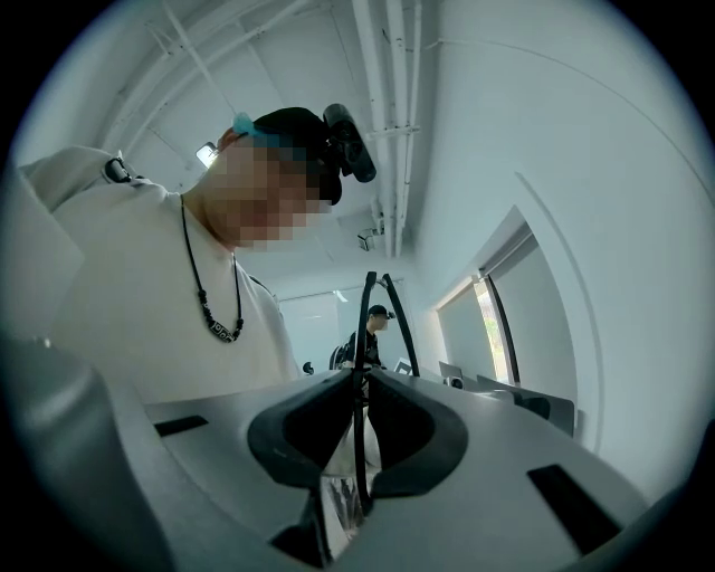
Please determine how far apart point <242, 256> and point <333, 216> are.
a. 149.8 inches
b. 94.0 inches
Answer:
b.
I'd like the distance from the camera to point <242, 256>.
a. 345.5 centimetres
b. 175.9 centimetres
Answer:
a.
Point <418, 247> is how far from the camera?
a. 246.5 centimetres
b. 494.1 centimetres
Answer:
a.
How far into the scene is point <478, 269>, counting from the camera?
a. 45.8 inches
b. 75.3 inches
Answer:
a.
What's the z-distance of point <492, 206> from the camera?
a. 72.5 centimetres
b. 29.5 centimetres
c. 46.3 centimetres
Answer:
a.
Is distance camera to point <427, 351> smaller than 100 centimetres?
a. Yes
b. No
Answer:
b.
